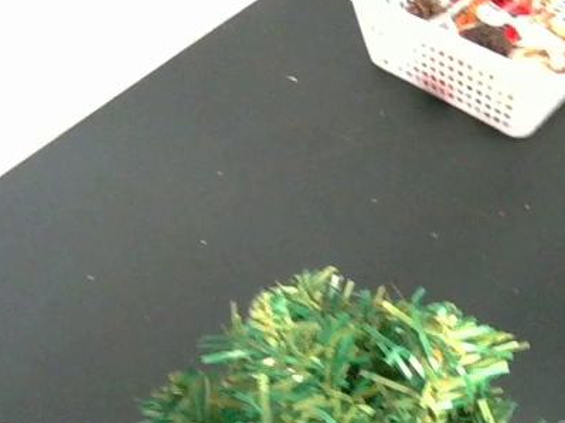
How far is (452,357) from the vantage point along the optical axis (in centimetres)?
15.5

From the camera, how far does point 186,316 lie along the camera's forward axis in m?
0.47

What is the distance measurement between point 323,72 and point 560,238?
0.30 metres

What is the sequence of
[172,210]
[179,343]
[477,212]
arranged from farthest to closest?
[172,210], [477,212], [179,343]

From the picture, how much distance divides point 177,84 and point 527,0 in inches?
16.16

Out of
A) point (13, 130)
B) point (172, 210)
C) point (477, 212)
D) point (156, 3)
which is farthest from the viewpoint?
point (156, 3)

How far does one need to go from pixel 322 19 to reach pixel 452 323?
592 mm

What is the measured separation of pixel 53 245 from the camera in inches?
20.72

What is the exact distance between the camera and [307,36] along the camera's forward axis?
2.207ft

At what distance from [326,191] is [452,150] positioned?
0.430ft

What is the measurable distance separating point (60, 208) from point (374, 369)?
464mm

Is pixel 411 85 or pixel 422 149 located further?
pixel 411 85

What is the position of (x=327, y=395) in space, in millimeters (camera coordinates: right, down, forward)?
(13, 51, 149)

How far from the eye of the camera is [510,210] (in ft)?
1.63

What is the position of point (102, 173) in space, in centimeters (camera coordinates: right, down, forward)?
(-18.3, -3.8, 57.5)

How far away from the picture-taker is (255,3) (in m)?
0.72

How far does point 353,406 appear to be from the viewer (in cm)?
14.9

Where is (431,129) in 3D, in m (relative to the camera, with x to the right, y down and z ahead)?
(0.149, -0.082, 0.566)

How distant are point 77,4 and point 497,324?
48.8cm

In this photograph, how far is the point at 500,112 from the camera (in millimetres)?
523

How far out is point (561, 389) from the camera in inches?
15.64

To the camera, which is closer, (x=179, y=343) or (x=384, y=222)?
(x=179, y=343)

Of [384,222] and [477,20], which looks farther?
[477,20]
